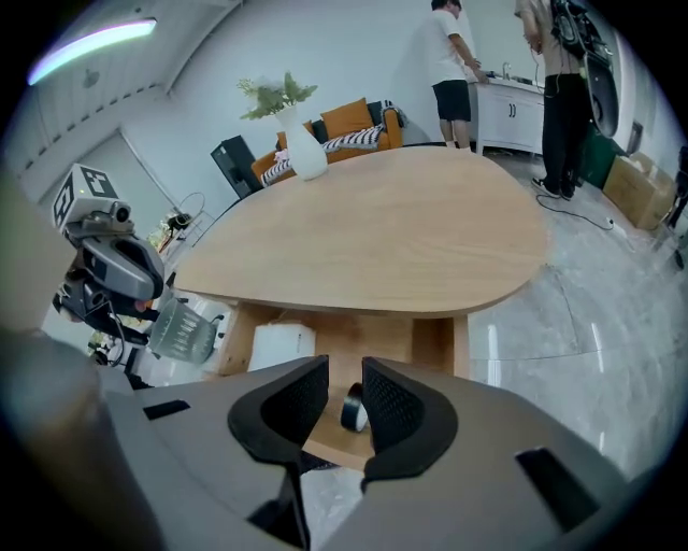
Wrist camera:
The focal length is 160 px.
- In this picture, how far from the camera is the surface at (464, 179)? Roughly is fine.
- The image puts the surface at (464, 179) at a depth of 0.21 m.
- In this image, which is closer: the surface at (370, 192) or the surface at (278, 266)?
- Comparing the surface at (370, 192) and the surface at (278, 266), the smaller distance from the camera belongs to the surface at (278, 266).
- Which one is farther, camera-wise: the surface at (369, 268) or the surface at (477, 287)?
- In terms of distance to the camera, between the surface at (369, 268) and the surface at (477, 287) the larger belongs to the surface at (369, 268).
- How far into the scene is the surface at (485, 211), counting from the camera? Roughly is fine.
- The depth at the surface at (485, 211) is 0.16 m.
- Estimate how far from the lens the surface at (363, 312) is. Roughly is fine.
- The distance between the camera and the surface at (363, 312) comes out to 0.14 m.
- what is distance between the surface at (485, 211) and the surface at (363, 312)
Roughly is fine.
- The 3D distance between the surface at (485, 211) and the surface at (363, 312) comes to 0.20 m.
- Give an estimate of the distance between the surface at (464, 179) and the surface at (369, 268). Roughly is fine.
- The distance of the surface at (464, 179) from the surface at (369, 268) is about 0.24 m.
